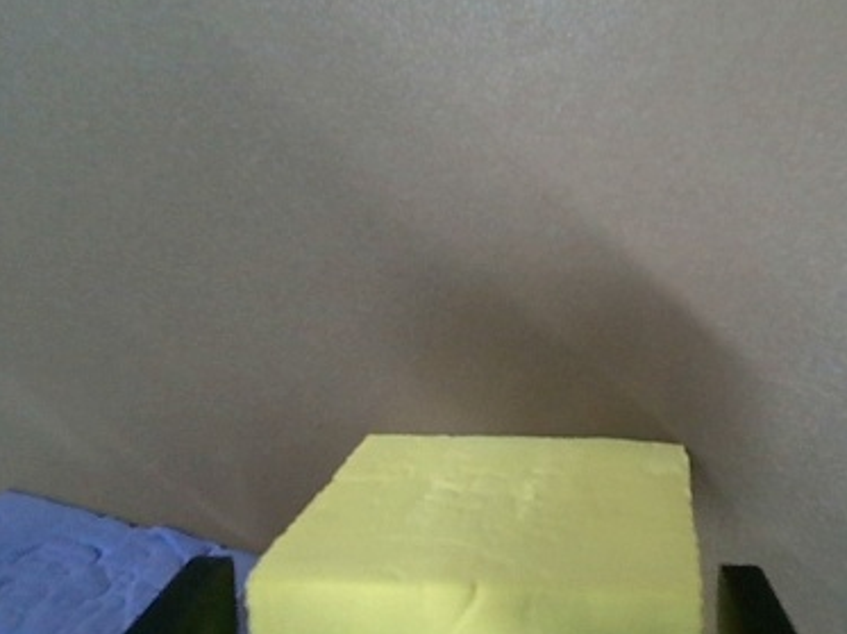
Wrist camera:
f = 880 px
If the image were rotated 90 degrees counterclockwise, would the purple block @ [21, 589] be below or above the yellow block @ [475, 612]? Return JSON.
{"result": "below"}
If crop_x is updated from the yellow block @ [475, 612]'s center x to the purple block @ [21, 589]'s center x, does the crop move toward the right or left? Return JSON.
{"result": "left"}
